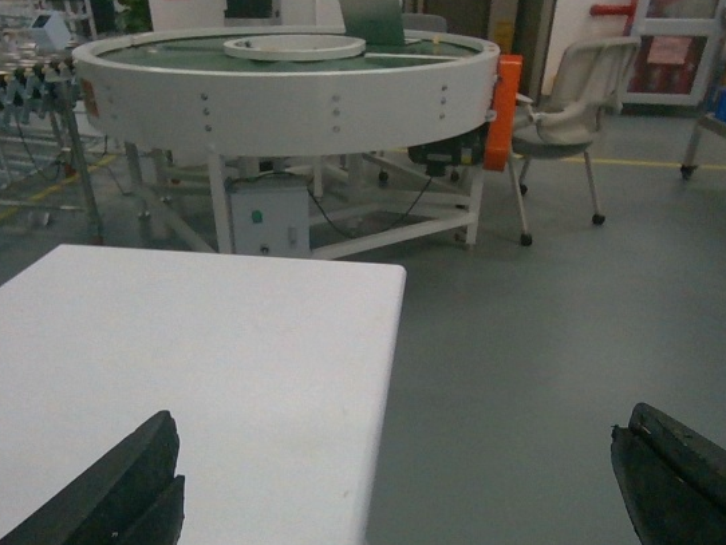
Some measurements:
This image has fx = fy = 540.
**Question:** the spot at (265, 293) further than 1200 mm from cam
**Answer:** no

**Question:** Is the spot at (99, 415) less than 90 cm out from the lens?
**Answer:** yes

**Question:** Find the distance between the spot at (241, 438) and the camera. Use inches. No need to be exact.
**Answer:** ~17 in

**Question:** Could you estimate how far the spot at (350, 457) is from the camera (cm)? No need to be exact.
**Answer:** ~42 cm

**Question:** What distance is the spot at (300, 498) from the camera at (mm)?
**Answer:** ~383 mm

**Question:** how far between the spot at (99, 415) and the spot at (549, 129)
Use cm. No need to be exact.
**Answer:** ~230 cm

